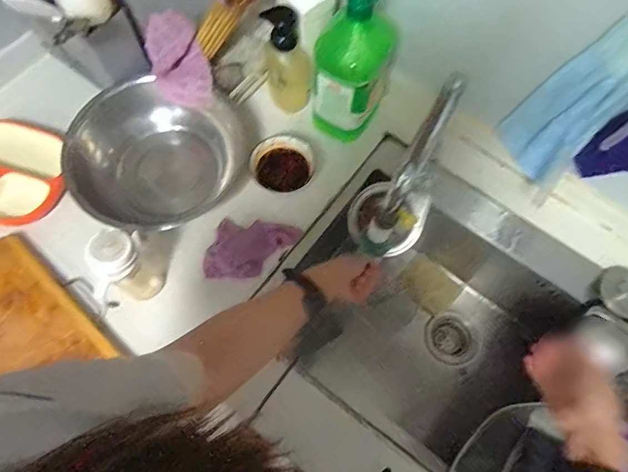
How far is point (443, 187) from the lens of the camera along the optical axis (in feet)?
2.758

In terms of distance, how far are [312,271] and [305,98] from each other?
0.396 meters

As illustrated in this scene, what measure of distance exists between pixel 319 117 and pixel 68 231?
0.499m

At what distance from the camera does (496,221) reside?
33.21 inches

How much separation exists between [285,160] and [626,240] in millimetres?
624

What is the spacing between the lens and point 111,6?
676mm

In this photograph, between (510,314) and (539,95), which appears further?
(510,314)

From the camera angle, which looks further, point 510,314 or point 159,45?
point 510,314

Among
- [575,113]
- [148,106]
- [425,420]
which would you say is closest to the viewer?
[575,113]

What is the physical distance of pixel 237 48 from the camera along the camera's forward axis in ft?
2.765

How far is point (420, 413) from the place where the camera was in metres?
0.910

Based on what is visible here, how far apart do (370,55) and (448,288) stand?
1.660 feet

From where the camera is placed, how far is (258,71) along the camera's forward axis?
0.830 meters

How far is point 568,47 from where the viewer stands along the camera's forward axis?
66.2cm

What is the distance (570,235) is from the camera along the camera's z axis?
80.6cm

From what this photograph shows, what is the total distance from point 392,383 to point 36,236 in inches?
29.52

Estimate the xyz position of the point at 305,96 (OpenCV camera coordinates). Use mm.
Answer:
(-16, -264, 815)

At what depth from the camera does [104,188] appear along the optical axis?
2.525ft

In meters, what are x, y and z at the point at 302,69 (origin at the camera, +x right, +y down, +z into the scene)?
(-0.021, -0.289, 0.749)

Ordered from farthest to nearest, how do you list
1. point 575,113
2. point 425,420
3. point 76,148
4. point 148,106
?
point 425,420, point 148,106, point 76,148, point 575,113

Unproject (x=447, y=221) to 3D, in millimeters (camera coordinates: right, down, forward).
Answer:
(271, -29, 877)

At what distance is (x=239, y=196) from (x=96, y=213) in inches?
10.89

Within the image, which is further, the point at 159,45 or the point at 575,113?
the point at 159,45
